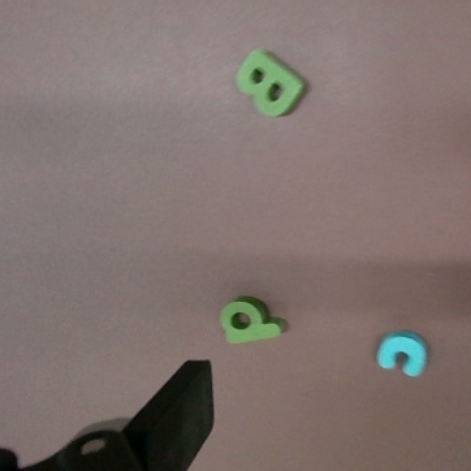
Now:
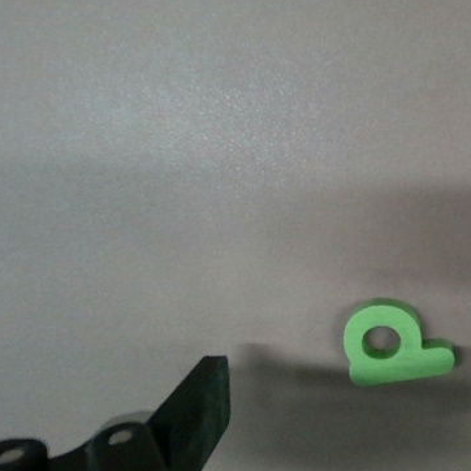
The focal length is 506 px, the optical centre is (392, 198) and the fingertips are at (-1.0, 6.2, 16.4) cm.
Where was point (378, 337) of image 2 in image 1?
[239, 317]
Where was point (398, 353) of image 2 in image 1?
[250, 326]
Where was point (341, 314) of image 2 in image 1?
[220, 305]
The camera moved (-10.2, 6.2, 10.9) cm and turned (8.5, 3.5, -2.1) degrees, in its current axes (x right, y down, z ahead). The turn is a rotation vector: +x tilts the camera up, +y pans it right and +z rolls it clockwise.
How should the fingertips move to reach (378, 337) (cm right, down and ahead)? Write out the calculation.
Match in image 1: (239, 317)
Lens distortion: small
With the camera's turn undone = (239, 317) rotated by (-8.5, -3.5, 2.1) degrees = (190, 396)
Shift in x = 190 − 378 = -188 px
Pixels from centre = 190 − 392 = -202 px
Depth = (focal length × move right − pixels from centre × move ahead) ÷ shift = (506 × (-10.2) − (-202) × 10.9) ÷ (-188) = (-5161.2 − (-2201.8)) ÷ (-188) = -2959.4 ÷ (-188) = 15.7 cm
Right of the camera = (x − centre x) × depth ÷ focal length = (378 − 392) × 15.7 ÷ 506 = -0.4 cm
Down from the camera = (y − centre y) × depth ÷ focal length = (337 − 198) × 15.7 ÷ 506 = 4.3 cm
Offset = (right, down, depth) − fingertips = (-0.4, 4.3, 15.7) − (-1.0, 6.2, 16.4) = (0.6, -1.9, -0.7) cm
Would the fingertips close on that exact spot? no
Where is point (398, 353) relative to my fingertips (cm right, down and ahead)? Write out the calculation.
Match in image 1: (250, 326)
Lens distortion: small
With the camera's turn undone = (250, 326) rotated by (-8.5, -3.5, 2.1) degrees = (201, 407)
Shift in x = 201 − 398 = -197 px
Pixels from centre = 201 − 392 = -191 px
Depth = (focal length × move right − pixels from centre × move ahead) ÷ shift = (506 × (-10.2) − (-191) × 10.9) ÷ (-197) = (-5161.2 − (-2081.9)) ÷ (-197) = -3079.3 ÷ (-197) = 15.6 cm
Right of the camera = (x − centre x) × depth ÷ focal length = (398 − 392) × 15.6 ÷ 506 = 0.2 cm
Down from the camera = (y − centre y) × depth ÷ focal length = (353 − 198) × 15.6 ÷ 506 = 4.8 cm
Offset = (right, down, depth) − fingertips = (0.2, 4.8, 15.6) − (-1.0, 6.2, 16.4) = (1.2, -1.4, -0.8) cm
Would the fingertips close on that exact spot? maybe
